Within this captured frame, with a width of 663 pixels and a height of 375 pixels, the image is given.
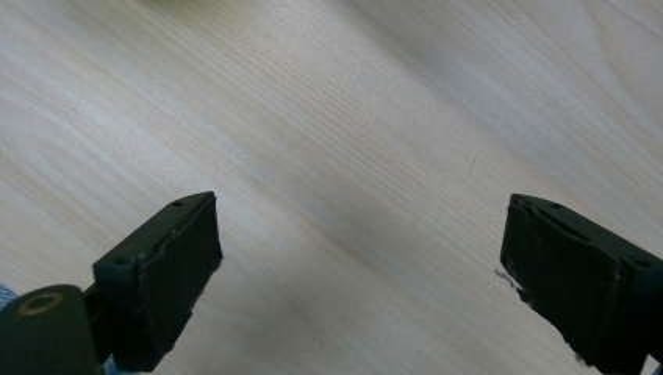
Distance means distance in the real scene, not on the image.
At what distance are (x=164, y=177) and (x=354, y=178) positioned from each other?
0.086 meters

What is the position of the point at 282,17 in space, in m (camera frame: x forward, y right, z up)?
(0.148, -0.021, 0.075)

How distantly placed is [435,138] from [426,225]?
41 millimetres

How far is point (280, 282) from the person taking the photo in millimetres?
160

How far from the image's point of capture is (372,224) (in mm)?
158

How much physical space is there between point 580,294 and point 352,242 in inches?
3.87

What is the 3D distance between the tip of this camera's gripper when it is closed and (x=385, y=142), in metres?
0.053

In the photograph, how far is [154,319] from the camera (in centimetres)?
6.6

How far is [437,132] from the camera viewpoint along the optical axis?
15.4cm

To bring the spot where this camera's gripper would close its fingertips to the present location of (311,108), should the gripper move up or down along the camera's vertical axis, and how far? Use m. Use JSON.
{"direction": "up", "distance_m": 0.044}

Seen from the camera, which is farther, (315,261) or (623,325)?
(315,261)

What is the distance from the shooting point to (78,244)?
0.512ft

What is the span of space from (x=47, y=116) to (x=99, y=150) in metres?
0.027

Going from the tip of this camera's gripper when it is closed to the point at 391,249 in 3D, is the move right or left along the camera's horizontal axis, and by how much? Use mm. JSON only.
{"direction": "right", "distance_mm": 20}

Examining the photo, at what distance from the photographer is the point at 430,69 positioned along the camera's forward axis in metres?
0.151

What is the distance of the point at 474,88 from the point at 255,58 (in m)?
0.099

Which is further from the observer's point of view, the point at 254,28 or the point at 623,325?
the point at 254,28

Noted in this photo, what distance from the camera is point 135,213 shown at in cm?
15.5

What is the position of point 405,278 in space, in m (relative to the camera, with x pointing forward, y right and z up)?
(0.161, 0.036, -0.043)

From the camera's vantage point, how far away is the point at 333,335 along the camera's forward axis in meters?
0.163

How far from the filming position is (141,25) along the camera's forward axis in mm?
147

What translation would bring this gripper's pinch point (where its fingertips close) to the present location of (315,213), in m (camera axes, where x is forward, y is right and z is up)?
(0.045, -0.016, -0.003)

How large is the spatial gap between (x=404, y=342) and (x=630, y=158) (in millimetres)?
137

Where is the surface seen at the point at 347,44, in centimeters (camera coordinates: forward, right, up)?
(14.9, 0.8, 6.4)
